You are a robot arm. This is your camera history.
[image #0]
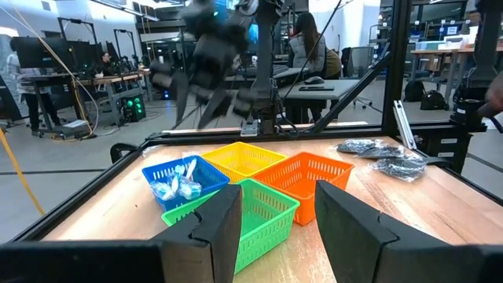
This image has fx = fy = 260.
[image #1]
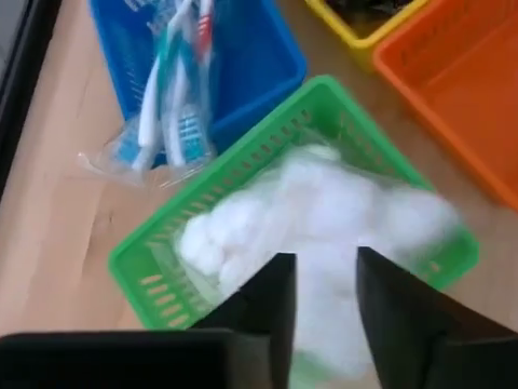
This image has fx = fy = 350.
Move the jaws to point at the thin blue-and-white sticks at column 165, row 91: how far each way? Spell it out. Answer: left by three inches and up by two inches
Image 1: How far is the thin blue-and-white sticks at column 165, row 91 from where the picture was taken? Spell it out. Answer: eight inches
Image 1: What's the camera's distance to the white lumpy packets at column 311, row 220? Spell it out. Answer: six inches
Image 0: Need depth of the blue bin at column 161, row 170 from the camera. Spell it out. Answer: nineteen inches
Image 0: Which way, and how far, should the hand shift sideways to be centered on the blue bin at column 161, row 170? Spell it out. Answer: left by eight inches
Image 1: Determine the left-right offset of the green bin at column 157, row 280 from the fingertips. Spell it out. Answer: left by three inches
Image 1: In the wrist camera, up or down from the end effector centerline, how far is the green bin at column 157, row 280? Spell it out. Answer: down by two inches
